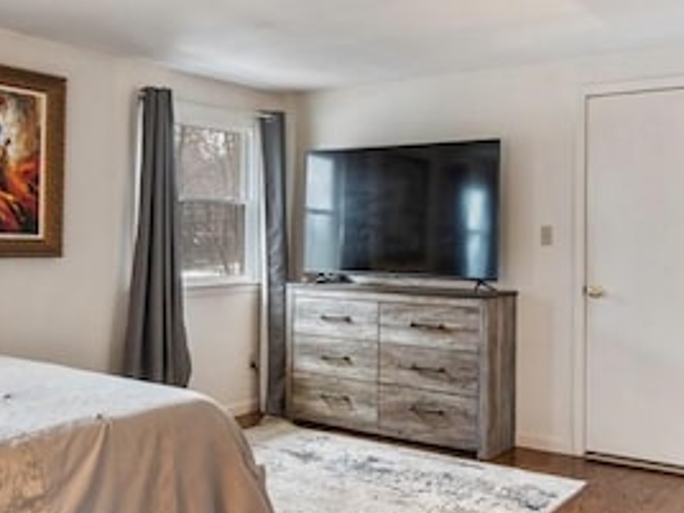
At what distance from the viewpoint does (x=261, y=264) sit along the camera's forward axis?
16.7ft

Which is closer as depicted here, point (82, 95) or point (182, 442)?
point (182, 442)

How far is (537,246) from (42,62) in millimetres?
2767

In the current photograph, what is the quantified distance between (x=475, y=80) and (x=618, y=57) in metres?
0.86

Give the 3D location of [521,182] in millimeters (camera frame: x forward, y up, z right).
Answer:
(4280, 425, 1038)

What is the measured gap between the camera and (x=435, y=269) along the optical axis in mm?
4392

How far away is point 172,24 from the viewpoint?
11.7 ft

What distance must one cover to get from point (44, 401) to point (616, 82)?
10.4ft

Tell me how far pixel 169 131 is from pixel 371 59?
1.19 m

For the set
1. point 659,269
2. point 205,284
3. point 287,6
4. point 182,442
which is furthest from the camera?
point 205,284

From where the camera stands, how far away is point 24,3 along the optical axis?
10.8 ft

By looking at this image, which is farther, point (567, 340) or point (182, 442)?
point (567, 340)

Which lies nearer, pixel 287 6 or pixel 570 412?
pixel 287 6

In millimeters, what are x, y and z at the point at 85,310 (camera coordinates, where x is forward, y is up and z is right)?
(4130, -277, -1330)

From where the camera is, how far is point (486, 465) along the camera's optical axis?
153 inches

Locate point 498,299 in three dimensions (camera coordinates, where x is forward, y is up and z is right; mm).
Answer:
(4132, -235, 871)

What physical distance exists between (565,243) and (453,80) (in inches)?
47.3

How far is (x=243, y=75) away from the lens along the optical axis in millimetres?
4677

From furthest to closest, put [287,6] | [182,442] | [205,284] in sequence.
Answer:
[205,284] → [287,6] → [182,442]

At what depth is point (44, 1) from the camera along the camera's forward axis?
10.7 feet

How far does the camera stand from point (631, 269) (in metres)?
3.91

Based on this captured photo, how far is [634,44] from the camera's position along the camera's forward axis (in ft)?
12.2

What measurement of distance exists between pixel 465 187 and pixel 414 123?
2.11 ft
